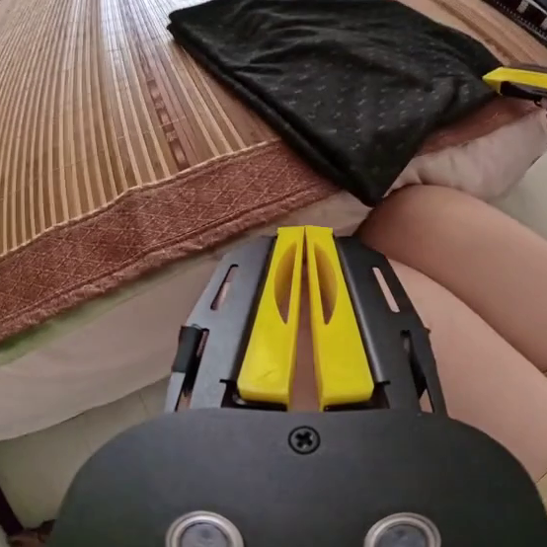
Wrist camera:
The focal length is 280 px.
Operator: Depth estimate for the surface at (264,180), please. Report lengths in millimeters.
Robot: about 289 mm
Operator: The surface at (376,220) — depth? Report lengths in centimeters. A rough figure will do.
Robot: about 35 cm
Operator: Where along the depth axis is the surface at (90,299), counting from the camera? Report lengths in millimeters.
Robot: about 251 mm
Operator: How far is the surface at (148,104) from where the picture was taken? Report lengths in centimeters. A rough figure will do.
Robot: about 32 cm
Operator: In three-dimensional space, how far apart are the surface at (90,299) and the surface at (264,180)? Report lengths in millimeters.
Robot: about 221 mm
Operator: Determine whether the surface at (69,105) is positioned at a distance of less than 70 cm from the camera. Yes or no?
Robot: yes
